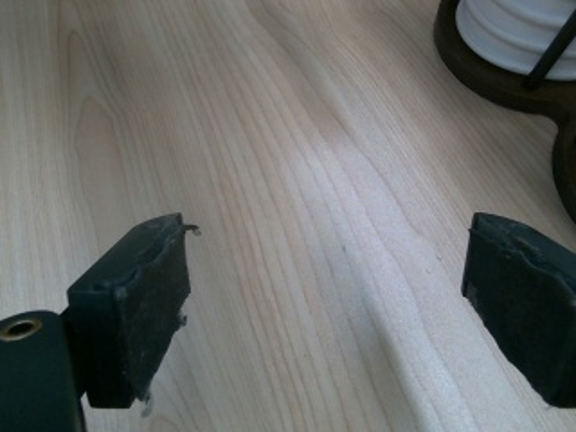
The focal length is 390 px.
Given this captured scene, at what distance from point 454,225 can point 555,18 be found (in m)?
0.09

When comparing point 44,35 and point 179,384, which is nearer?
point 179,384

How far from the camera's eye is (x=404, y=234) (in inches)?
6.76

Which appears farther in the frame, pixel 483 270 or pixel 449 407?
pixel 449 407

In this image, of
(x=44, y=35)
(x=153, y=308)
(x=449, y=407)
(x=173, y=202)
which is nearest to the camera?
(x=153, y=308)

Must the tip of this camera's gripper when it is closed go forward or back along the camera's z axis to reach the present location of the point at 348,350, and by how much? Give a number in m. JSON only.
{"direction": "forward", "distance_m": 0.042}

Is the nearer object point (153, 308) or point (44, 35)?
point (153, 308)

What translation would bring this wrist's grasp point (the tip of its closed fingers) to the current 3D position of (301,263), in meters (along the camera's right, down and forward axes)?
(-0.005, 0.014, 0.058)

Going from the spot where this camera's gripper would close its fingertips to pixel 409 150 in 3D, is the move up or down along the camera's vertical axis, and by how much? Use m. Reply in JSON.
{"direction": "up", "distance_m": 0.038}

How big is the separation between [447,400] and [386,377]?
0.077 feet

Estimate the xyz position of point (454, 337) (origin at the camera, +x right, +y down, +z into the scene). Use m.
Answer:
(0.066, 0.048, 0.153)

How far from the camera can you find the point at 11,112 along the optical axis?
0.22 m

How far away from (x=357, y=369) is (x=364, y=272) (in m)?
0.04

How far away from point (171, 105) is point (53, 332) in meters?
0.17

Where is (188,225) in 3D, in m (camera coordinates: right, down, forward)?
(-0.046, 0.005, 0.181)

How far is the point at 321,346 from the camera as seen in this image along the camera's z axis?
0.16 metres

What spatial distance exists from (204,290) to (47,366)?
0.11m

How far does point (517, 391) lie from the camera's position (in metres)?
0.14

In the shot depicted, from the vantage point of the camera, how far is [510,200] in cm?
17.4

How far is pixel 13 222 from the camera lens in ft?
0.63

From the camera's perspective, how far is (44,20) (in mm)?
252

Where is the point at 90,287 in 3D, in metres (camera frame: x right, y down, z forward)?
(-0.033, 0.012, 0.065)

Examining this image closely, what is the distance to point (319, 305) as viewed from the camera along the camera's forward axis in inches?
6.40

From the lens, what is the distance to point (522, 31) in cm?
16.8

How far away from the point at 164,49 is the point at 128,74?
0.03 meters

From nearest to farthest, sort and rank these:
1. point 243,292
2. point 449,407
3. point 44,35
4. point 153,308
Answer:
point 153,308
point 449,407
point 243,292
point 44,35

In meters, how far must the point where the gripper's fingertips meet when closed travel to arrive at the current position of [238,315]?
0.07
